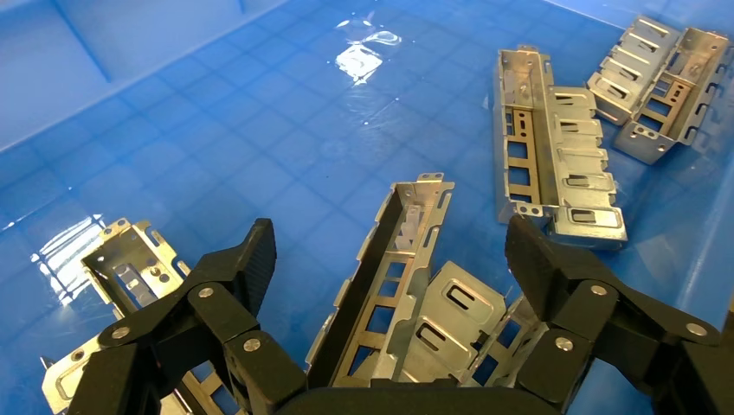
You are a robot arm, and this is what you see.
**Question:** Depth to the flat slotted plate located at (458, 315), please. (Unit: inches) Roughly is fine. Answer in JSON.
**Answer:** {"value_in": 7}

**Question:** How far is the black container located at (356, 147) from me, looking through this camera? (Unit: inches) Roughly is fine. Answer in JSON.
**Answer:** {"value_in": null}

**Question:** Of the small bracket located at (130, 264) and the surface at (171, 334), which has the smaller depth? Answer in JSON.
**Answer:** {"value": "surface at (171, 334)"}

